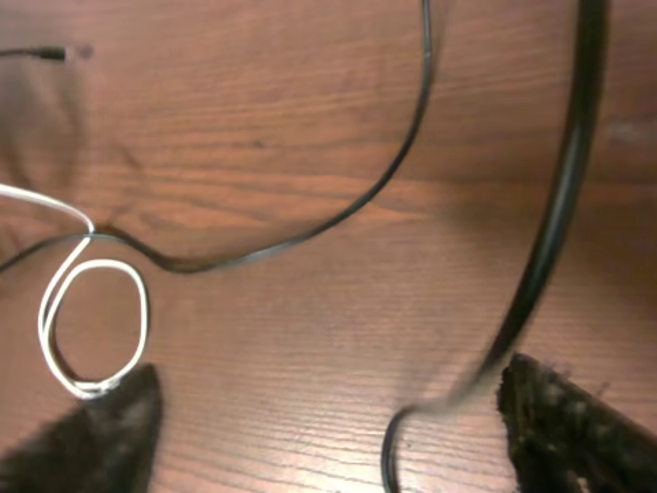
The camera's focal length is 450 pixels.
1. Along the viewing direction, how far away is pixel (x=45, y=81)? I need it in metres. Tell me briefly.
Pixel (x=45, y=81) is at a depth of 0.391 m.
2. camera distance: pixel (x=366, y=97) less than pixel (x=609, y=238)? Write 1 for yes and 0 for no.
0
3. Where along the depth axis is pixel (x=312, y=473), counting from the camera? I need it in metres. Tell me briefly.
The camera is separated from pixel (x=312, y=473) by 0.256 m.
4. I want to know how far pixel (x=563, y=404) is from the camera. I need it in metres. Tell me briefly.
The distance between the lens and pixel (x=563, y=404) is 0.073 m.
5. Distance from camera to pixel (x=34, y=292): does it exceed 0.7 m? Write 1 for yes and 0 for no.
0
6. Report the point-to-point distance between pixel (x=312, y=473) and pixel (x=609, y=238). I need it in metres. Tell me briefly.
As the crow flies, pixel (x=312, y=473) to pixel (x=609, y=238) is 0.208 m.
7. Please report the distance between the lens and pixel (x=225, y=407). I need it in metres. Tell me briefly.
Measured from the camera, pixel (x=225, y=407) is 0.280 m away.
